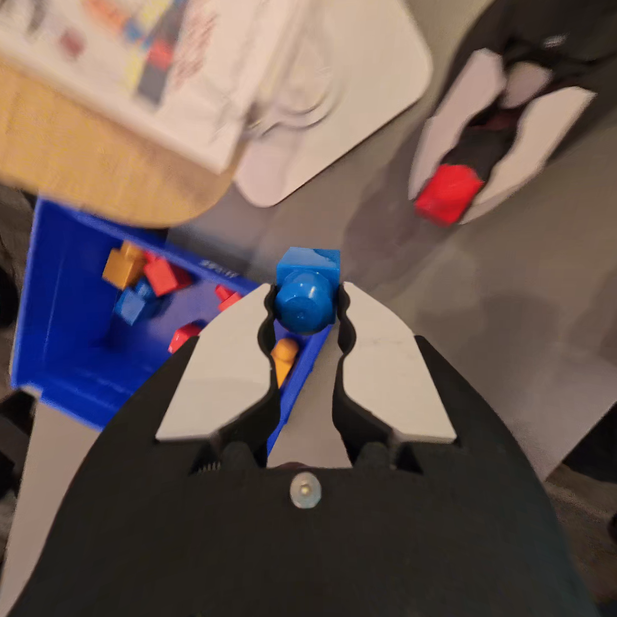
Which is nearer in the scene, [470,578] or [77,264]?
[470,578]

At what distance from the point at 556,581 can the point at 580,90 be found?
24.3 cm

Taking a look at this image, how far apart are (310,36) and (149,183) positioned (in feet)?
0.83

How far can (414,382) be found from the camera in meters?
0.07

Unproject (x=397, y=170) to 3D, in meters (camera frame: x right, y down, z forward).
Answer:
(0.097, -0.150, 0.284)

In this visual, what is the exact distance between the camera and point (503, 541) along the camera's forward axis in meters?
0.04

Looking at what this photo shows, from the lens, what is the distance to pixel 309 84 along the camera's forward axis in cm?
26.7

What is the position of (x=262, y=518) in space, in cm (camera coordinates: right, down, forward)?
(-0.8, 3.7, 4.5)

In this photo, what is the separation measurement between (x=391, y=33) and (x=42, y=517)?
0.99 metres

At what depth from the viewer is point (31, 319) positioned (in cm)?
27.3

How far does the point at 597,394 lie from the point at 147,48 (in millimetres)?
497

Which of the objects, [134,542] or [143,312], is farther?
[143,312]

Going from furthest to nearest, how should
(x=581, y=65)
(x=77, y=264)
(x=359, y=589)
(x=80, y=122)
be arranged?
(x=77, y=264), (x=581, y=65), (x=80, y=122), (x=359, y=589)

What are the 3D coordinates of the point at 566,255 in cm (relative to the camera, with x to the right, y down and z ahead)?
(27.6, -5.7, 28.0)

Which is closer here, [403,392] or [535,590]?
[535,590]

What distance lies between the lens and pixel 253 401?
0.227 ft

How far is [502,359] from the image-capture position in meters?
0.31

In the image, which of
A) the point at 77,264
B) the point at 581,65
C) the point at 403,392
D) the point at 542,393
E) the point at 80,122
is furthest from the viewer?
the point at 542,393

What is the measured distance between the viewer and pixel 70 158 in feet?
0.39

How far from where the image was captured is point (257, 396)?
2.78 inches

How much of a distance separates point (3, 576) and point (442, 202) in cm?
114.6

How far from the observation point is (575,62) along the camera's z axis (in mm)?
154

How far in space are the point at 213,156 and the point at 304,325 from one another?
9.6cm
